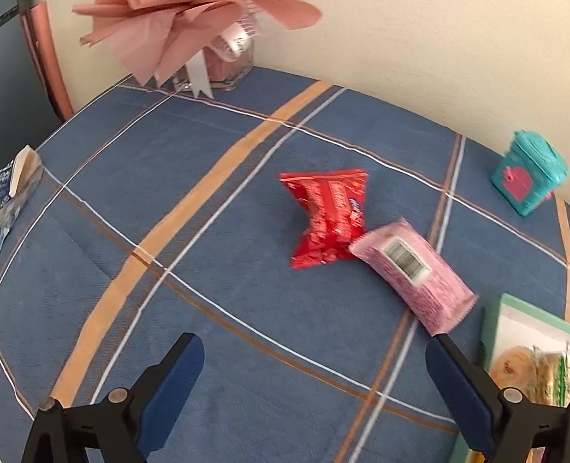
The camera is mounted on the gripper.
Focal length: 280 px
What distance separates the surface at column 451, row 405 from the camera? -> about 6.9 centimetres
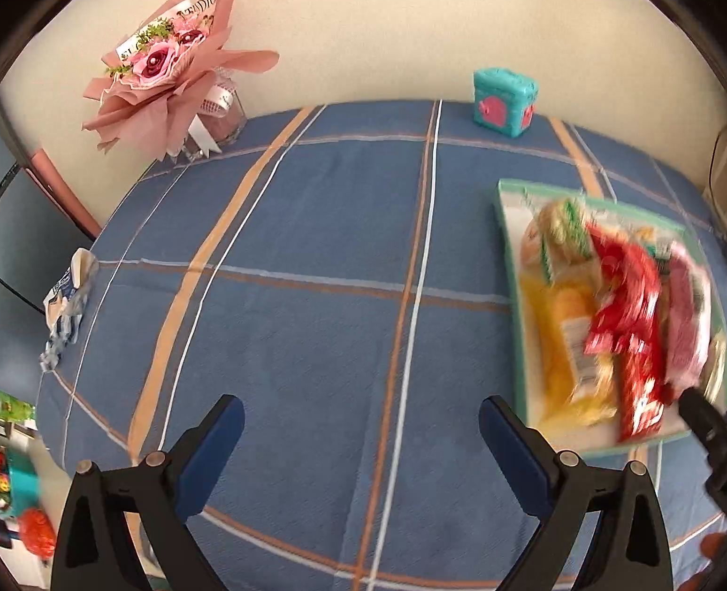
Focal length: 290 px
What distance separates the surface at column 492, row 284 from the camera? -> about 21.1 centimetres
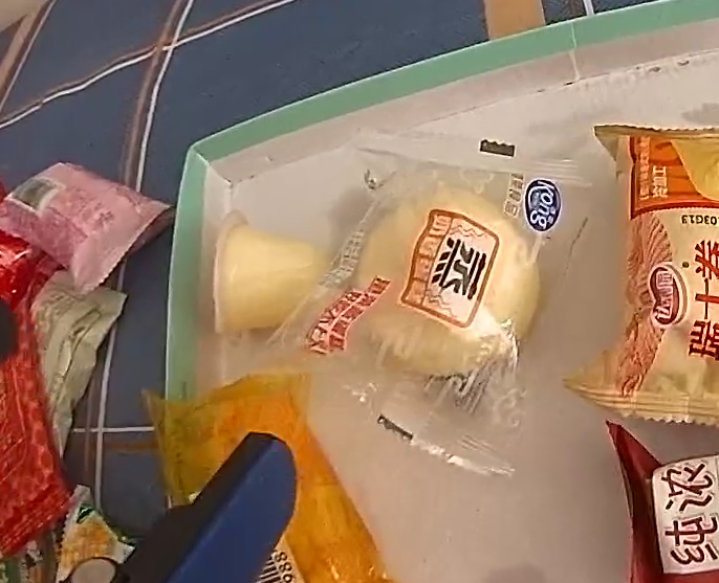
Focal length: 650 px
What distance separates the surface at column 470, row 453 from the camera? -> about 18.0 centimetres
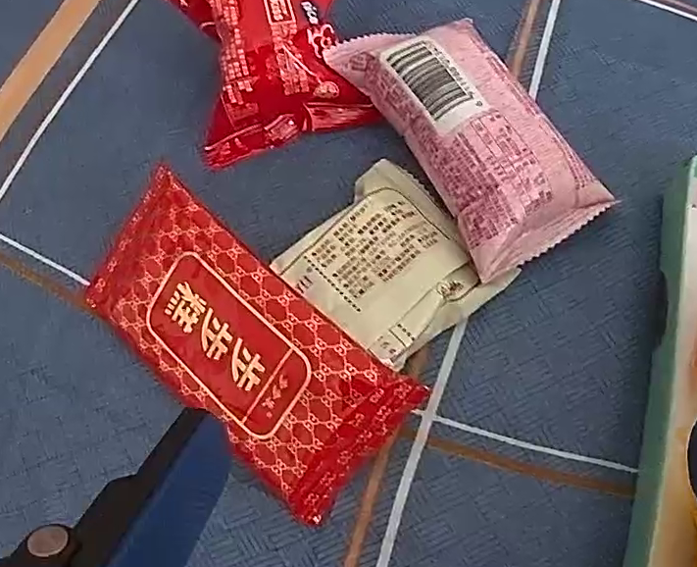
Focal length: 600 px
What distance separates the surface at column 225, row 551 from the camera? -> about 17.7 centimetres
